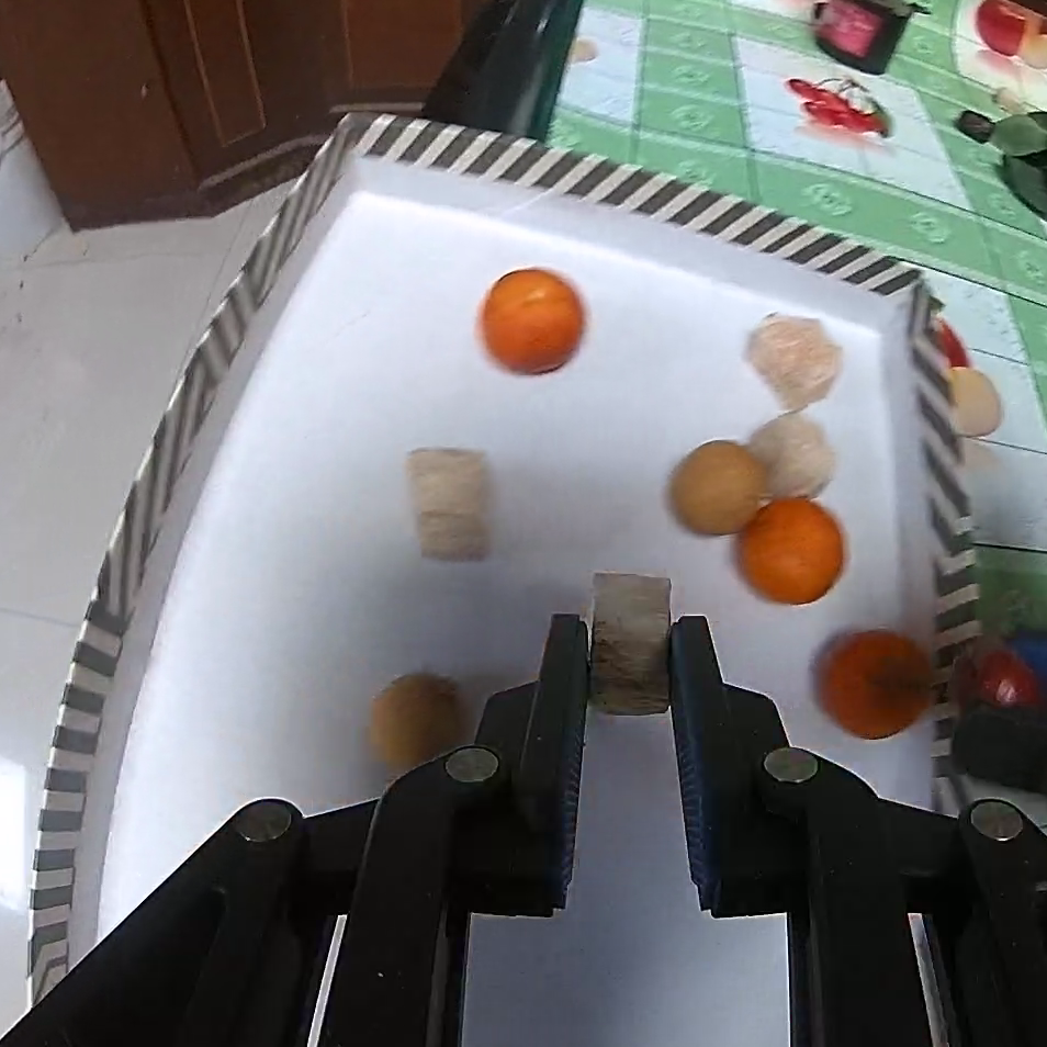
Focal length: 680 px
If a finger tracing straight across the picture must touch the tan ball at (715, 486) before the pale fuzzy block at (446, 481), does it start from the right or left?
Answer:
right
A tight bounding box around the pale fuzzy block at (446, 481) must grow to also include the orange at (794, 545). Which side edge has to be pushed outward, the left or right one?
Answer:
right
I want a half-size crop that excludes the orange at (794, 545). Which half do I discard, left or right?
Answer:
right
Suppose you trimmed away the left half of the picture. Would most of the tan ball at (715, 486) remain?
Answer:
yes
